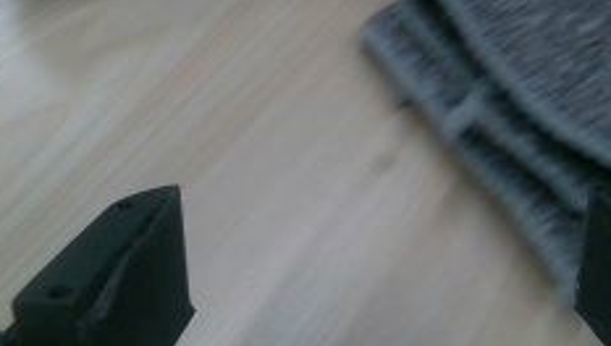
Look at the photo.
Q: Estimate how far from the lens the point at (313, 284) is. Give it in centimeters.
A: approx. 14.2cm
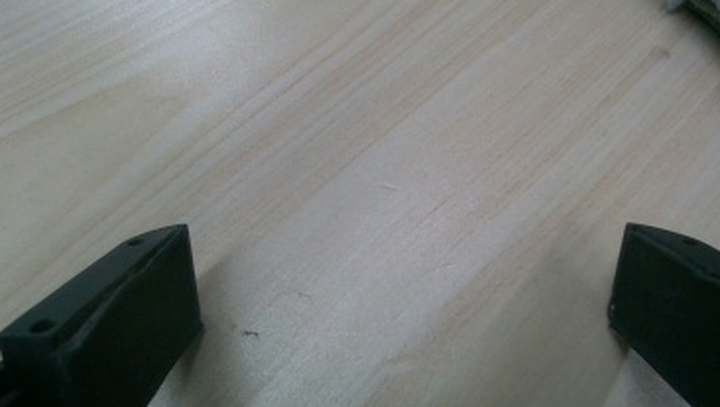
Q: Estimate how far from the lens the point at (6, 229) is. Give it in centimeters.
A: approx. 10.8cm
